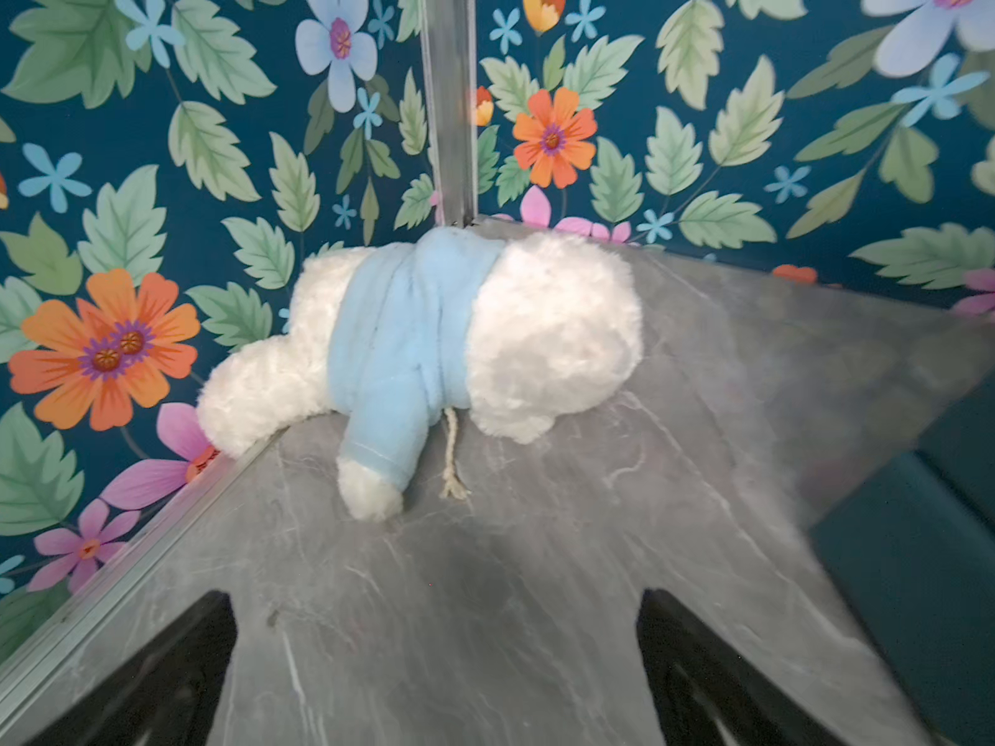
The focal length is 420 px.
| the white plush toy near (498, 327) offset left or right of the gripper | 2.7cm right |
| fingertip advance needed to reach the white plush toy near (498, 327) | 13.2cm |
